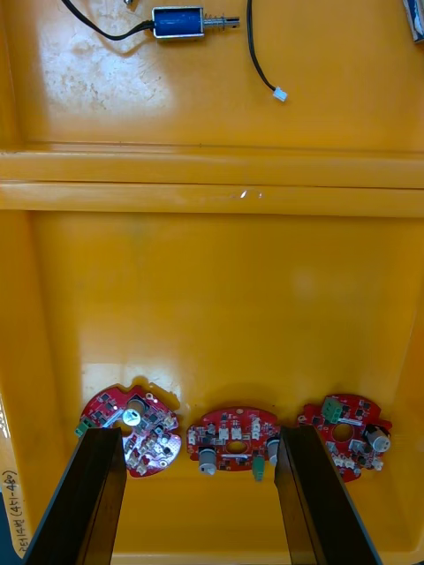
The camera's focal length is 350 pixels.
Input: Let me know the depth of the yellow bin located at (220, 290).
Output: 0.27 m.
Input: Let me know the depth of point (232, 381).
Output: 0.30 m.
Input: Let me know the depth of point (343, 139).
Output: 0.24 m.
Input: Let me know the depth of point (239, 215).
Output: 0.25 m.
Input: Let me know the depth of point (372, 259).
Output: 0.26 m.
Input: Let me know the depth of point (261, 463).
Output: 0.32 m.
